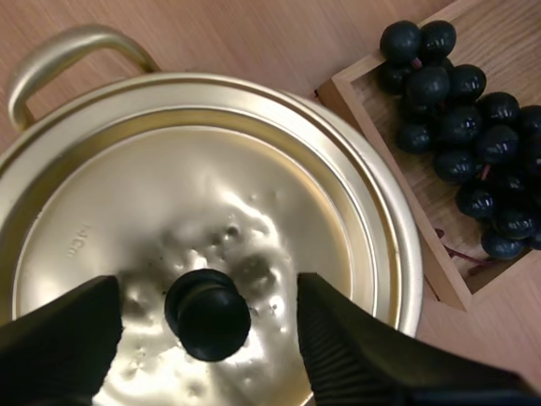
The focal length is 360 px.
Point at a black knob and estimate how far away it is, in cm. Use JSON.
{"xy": [206, 311], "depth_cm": 11.4}
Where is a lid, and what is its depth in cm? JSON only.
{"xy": [162, 175], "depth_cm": 13.8}
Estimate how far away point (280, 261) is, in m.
0.146
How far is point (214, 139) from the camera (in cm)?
14.2
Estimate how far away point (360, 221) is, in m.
0.155
